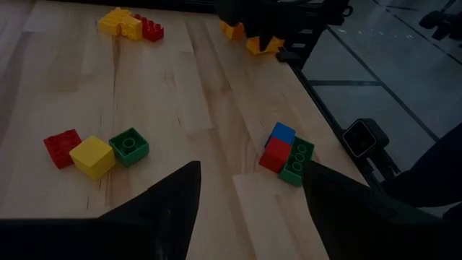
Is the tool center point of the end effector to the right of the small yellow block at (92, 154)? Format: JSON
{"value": true}
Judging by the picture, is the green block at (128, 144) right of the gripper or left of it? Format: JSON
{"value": "left"}
